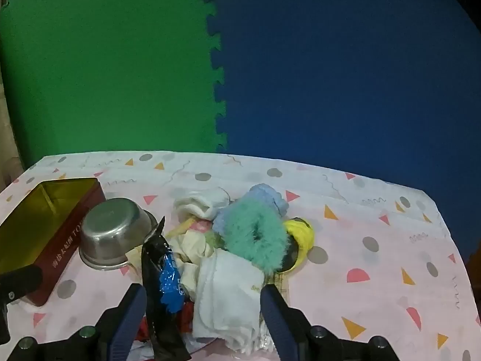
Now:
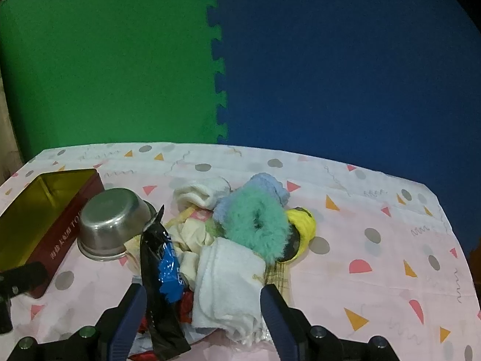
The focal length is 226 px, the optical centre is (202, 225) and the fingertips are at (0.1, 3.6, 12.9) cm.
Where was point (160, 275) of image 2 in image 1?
[161, 285]
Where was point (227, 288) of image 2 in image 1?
[227, 299]
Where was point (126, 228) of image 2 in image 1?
[127, 239]
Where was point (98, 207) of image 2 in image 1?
[99, 216]
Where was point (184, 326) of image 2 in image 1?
[184, 336]
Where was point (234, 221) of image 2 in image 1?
[234, 233]
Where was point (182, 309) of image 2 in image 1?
[183, 319]
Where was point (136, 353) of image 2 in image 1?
out of view
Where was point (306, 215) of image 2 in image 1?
[304, 226]
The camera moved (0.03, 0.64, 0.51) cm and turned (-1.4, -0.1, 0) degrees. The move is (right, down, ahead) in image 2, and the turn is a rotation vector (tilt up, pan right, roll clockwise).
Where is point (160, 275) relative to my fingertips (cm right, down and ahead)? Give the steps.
Same point in image 1: (161, 285)
Lens distortion: small
With the camera's turn undone = (161, 285) rotated by (1.4, 0.1, 0) degrees = (162, 279)
Parallax in y = 279 − 275 = 4 px, too small to triangulate
Depth by eye ≈ 20.6 cm
Right of the camera ≈ -4.0 cm
Down from the camera ≈ 4.7 cm
Offset = (right, down, depth) − fingertips = (-4.0, 4.7, 20.6) − (0.1, 3.6, 12.9) = (-4.1, 1.1, 7.7) cm
Would closing now pinch that exact spot? no
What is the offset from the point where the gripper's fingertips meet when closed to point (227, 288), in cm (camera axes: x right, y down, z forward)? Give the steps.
Same point in image 1: (227, 299)
Lens distortion: small
With the camera's turn undone = (227, 299) rotated by (1.4, 0.1, 0) degrees = (227, 293)
Parallax in y = 293 − 288 = 5 px, too small to triangulate
Depth by eye ≈ 17.4 cm
Right of the camera ≈ 2.0 cm
Down from the camera ≈ 5.0 cm
Offset = (right, down, depth) − fingertips = (2.0, 5.0, 17.4) − (0.1, 3.6, 12.9) = (1.9, 1.4, 4.5) cm
Would closing now pinch that exact spot? no
